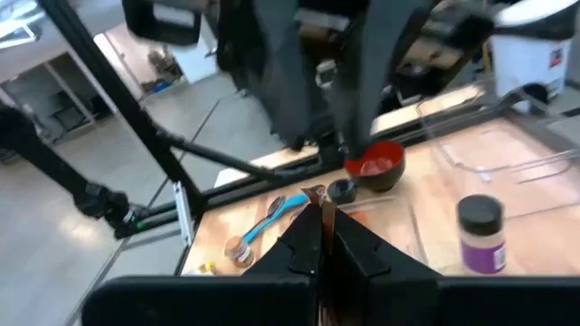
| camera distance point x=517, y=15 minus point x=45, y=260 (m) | -1.15 |
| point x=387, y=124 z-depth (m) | 0.75 |
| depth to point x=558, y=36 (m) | 1.60 |
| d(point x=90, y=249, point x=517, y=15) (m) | 3.65 |
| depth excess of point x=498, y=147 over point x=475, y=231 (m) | 0.22 |
